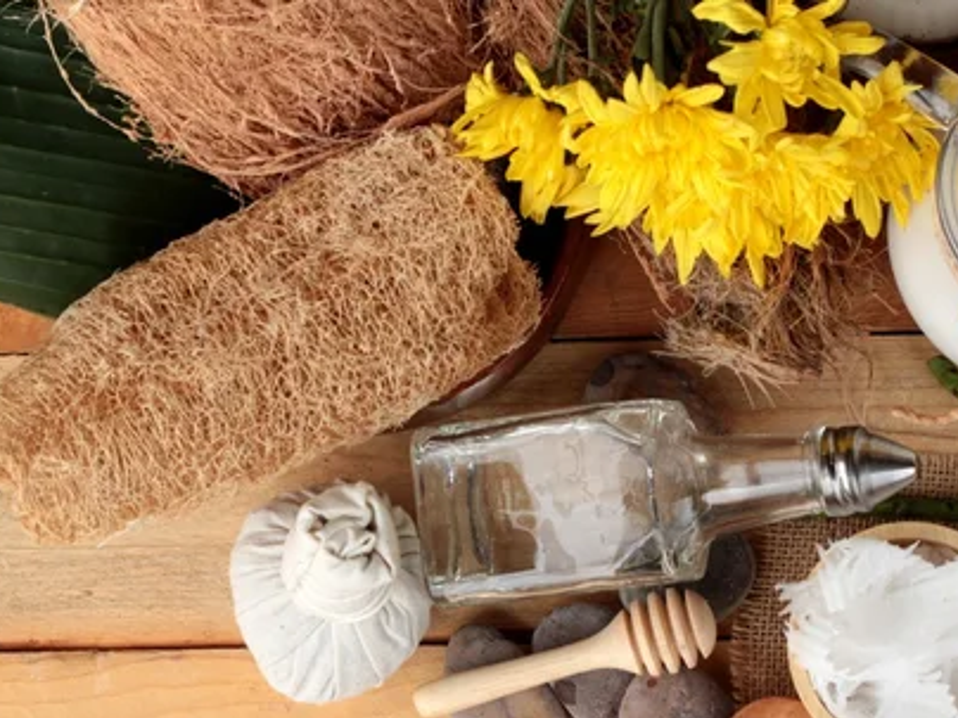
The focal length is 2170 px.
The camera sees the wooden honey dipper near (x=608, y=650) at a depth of 0.743 meters.
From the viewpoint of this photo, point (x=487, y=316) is 0.691 meters away.
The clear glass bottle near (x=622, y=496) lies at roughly 0.746 meters from the camera.
